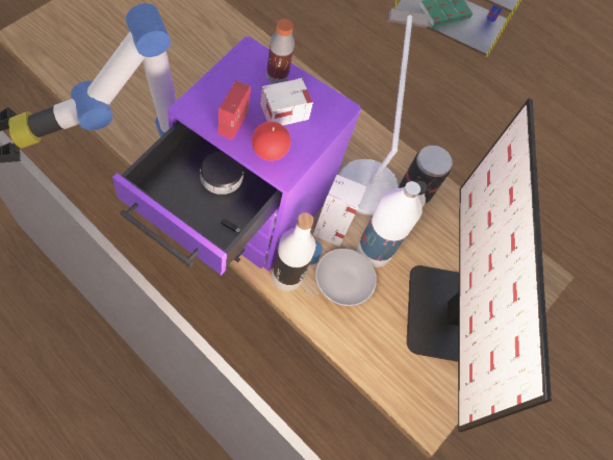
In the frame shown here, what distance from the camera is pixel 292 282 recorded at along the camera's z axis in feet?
4.482

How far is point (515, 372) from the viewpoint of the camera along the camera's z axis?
3.379ft

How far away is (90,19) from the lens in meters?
1.690

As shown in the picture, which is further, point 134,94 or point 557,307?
point 557,307

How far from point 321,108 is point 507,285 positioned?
0.478 m

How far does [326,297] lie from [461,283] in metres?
0.297

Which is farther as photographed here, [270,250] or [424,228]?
[424,228]

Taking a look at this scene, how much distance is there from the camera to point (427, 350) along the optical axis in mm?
1396

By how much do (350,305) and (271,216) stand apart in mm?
324

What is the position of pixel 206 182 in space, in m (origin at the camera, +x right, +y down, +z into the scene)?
(-0.193, -0.092, 1.143)

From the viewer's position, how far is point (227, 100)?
1063mm

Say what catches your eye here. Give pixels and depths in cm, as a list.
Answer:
- can [221, 173]: 115.0 cm
- box [338, 209]: 134.1 cm
- monitor [491, 287]: 118.8 cm
- bowl [346, 277]: 145.0 cm

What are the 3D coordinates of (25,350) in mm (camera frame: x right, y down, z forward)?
(-1048, 450, 2157)

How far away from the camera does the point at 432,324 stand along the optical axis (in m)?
1.426

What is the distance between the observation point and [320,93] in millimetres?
1200

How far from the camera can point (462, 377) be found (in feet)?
4.113

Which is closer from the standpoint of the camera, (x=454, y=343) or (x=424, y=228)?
(x=454, y=343)

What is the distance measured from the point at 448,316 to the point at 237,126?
0.682 metres
